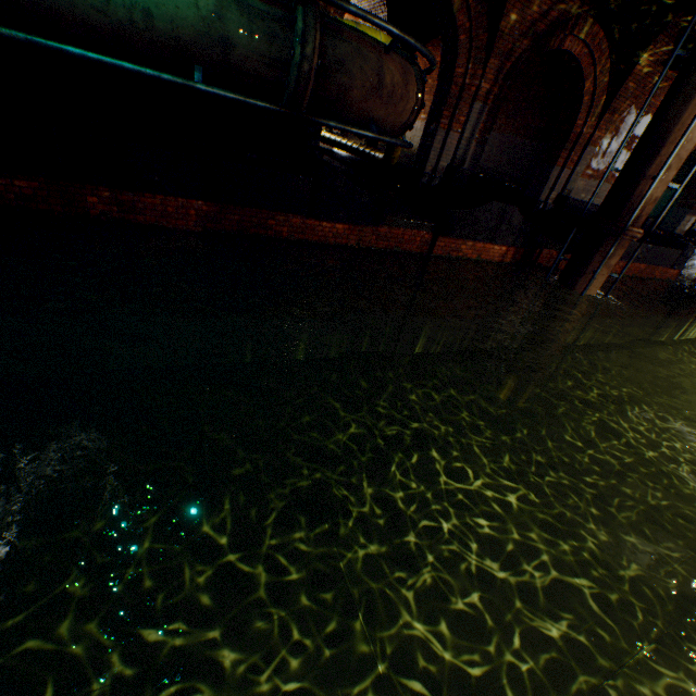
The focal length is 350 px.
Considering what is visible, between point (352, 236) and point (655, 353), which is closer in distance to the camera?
point (352, 236)

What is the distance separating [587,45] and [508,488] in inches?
468

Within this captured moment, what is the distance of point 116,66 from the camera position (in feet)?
10.8

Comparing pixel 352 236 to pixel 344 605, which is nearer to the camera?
pixel 344 605

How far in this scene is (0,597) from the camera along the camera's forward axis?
4570 mm

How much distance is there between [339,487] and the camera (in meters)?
7.20

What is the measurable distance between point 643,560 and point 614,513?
115 cm

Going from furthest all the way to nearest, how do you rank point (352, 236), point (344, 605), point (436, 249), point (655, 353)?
point (655, 353) → point (436, 249) → point (352, 236) → point (344, 605)

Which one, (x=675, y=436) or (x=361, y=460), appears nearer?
(x=361, y=460)

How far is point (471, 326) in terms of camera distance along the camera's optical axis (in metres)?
11.0

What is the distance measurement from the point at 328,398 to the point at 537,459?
602 centimetres

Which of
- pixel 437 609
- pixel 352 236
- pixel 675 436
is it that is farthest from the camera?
pixel 675 436

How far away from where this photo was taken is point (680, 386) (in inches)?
605

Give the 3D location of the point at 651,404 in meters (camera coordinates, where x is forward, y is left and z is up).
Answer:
(13.58, -11.86, -2.19)

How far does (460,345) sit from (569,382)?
16.5 ft

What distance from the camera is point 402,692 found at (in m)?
4.71

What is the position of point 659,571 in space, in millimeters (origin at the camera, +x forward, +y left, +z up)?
(7359, -6589, -4726)

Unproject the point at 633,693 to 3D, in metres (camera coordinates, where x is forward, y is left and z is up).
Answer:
(5.23, -4.29, -5.19)

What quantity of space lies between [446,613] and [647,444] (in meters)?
10.1

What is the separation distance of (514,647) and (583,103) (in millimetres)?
13929

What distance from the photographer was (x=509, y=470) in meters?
8.70

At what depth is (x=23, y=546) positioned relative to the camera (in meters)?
5.11

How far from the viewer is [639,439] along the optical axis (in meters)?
11.6
